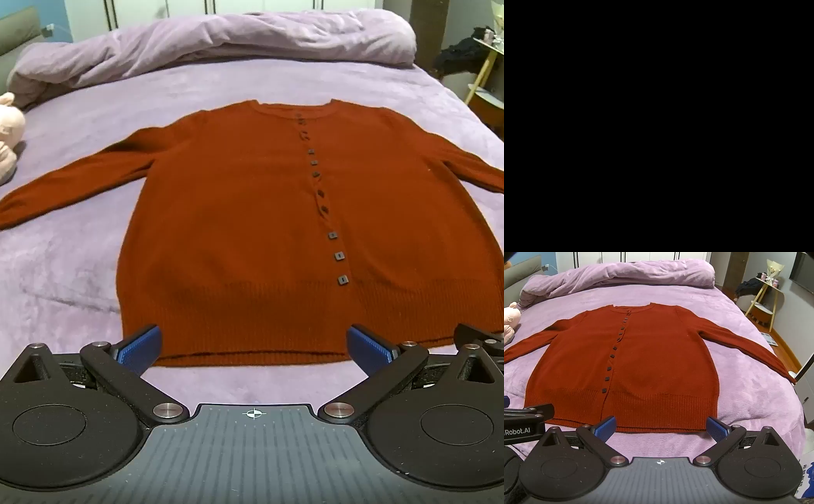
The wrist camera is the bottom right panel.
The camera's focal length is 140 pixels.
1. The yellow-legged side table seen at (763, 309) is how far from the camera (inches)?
About 58.0 in.
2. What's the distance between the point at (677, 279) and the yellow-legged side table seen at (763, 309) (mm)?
The distance is about 1572 mm.
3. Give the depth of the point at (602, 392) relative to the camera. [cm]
Roughly 27.0 cm from the viewpoint.
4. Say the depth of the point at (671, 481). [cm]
About 4.1 cm from the camera.
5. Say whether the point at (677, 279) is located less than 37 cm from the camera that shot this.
No.
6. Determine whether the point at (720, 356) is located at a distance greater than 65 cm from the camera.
No.
